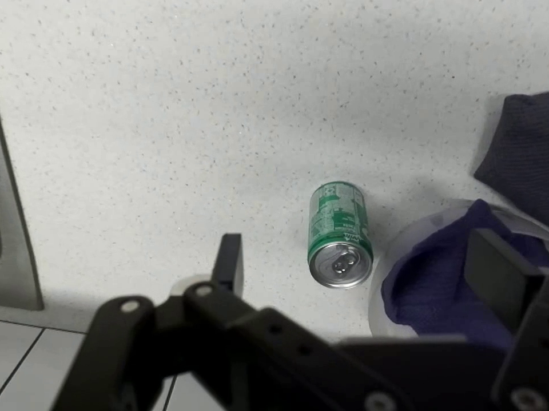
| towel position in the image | (430, 286) |
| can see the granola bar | No. |
